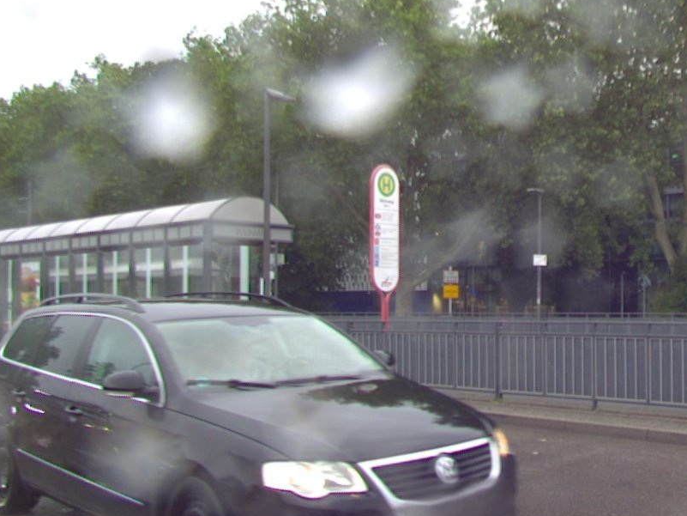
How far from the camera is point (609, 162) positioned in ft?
100

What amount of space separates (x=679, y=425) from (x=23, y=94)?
7196cm

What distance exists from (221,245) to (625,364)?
444 inches

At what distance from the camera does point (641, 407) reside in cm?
880

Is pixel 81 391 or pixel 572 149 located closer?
pixel 81 391

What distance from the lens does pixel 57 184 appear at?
210 ft

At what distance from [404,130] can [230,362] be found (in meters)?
35.5

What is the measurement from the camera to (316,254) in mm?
51469

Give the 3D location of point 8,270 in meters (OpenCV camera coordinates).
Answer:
(-7.87, 0.33, 22.58)

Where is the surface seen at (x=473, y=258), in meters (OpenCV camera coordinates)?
(9.84, 0.00, 63.76)

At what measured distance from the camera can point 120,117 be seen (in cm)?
5813

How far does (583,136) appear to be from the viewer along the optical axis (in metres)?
30.6

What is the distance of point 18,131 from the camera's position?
68.6 m

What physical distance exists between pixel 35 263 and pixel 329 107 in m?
24.8

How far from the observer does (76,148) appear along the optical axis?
59372 millimetres

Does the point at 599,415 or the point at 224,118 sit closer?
the point at 599,415

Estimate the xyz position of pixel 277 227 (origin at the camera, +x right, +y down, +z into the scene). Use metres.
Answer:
(-1.14, -0.54, 16.44)

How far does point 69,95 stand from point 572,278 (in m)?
40.1

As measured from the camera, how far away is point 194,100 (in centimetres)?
4064

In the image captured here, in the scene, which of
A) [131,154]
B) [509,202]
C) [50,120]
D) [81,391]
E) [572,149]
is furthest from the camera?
[50,120]

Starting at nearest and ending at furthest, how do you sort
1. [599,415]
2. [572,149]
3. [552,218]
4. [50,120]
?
[599,415]
[572,149]
[552,218]
[50,120]

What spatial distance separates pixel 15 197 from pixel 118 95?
14993mm

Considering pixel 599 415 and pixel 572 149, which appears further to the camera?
pixel 572 149
